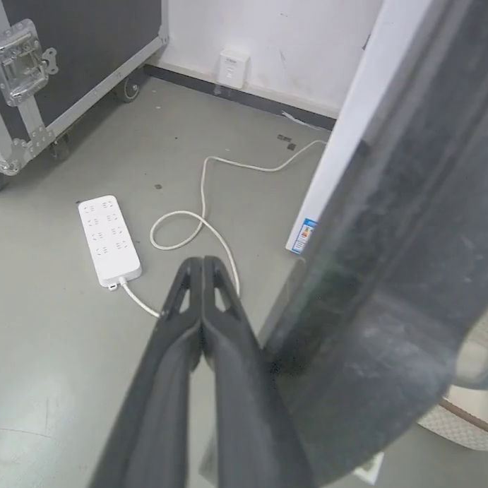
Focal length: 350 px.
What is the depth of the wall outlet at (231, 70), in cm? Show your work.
Actual size ~ 11.3 cm
Edge pixels: (229, 87), (235, 50)
Size in pixels = sqrt((235 - 229)**2 + (87 - 50)**2) = 37 px
Depth = focal length * actual size / size in pixels = 350 * 11.3 / 37 = 106.9 cm
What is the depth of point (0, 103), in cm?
64.0
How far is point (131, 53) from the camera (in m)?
0.991
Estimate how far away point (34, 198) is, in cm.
90.2
